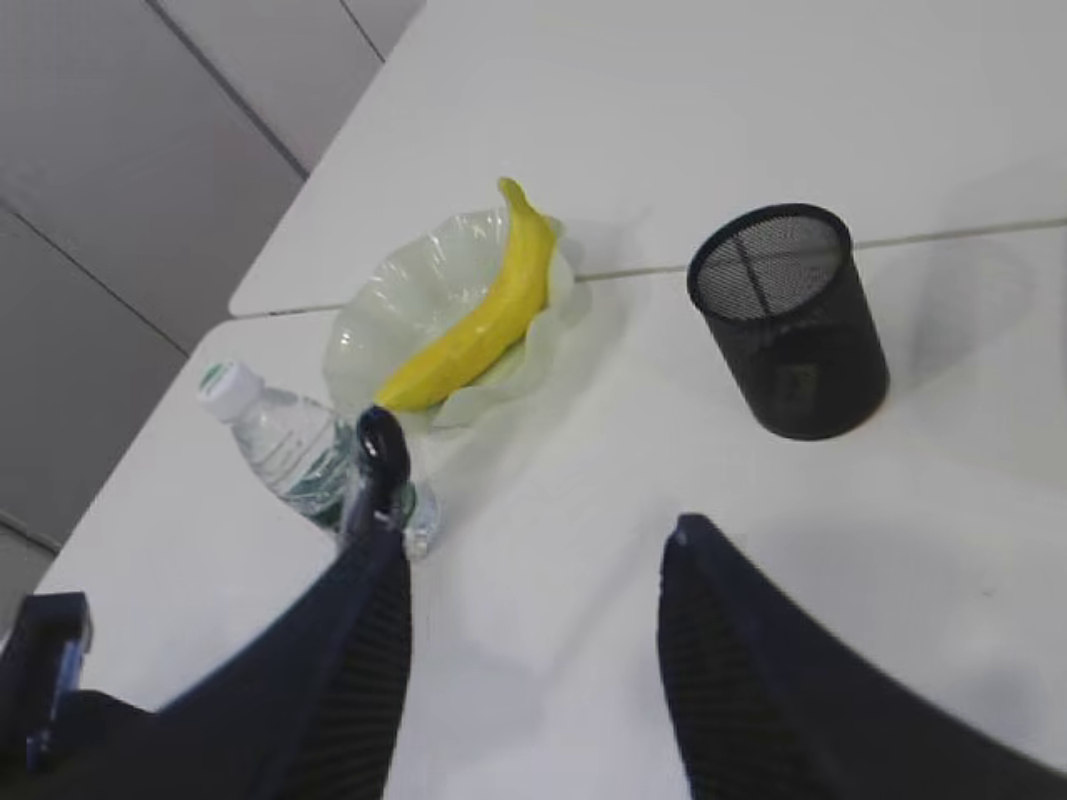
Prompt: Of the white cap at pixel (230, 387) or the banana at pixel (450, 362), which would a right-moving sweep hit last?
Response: the banana

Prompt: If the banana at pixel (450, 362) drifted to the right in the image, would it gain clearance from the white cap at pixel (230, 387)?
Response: yes

